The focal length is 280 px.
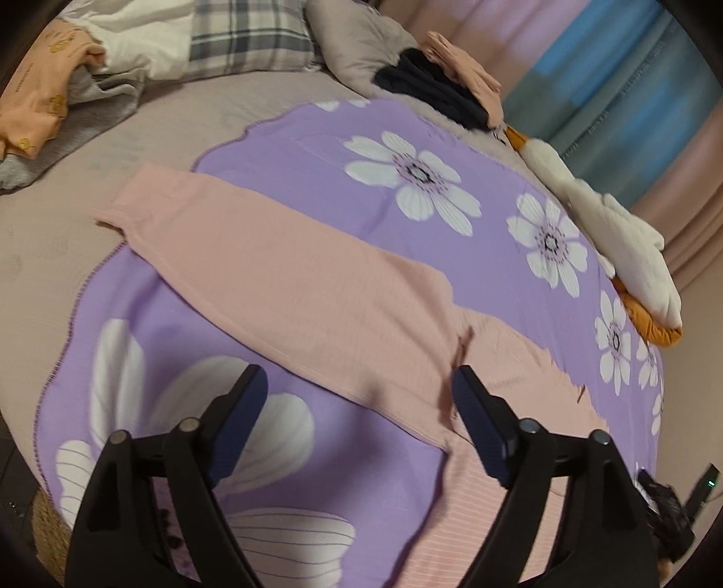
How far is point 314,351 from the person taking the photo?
0.572 feet

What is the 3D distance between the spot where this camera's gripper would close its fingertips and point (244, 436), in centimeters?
6.5

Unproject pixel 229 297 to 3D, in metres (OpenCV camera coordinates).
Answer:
(-0.087, 0.001, 0.166)

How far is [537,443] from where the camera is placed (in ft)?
0.195

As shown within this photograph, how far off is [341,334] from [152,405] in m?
0.132

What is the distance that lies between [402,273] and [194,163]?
0.229m

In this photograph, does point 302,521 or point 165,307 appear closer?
point 302,521

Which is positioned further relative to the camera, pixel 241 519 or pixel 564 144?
pixel 564 144

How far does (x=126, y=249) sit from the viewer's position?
0.456 ft

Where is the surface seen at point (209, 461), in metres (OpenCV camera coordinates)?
(-0.043, 0.046, 0.059)

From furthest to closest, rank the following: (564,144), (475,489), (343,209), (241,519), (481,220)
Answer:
(564,144), (481,220), (343,209), (475,489), (241,519)

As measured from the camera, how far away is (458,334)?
0.240 m

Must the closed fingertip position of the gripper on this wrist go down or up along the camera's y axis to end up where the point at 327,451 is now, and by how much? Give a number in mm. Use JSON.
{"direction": "down", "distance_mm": 58}

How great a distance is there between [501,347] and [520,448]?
226mm

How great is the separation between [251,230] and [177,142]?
0.542 feet

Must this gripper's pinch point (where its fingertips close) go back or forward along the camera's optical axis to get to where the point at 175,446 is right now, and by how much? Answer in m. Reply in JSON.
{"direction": "back", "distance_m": 0.074}

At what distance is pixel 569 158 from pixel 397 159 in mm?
1118

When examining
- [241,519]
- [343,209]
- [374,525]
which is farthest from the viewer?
[343,209]

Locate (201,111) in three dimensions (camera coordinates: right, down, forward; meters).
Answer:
(-0.214, -0.245, 0.263)

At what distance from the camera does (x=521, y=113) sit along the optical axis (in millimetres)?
894

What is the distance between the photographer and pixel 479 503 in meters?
0.158

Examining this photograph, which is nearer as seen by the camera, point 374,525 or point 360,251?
point 374,525

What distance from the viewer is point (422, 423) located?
179 millimetres

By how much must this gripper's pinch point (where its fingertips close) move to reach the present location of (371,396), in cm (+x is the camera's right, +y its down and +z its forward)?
(0.6, 3.1, 4.3)

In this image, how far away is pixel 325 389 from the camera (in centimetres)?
16.8

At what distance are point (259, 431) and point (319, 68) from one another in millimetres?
730

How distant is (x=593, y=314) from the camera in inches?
16.77
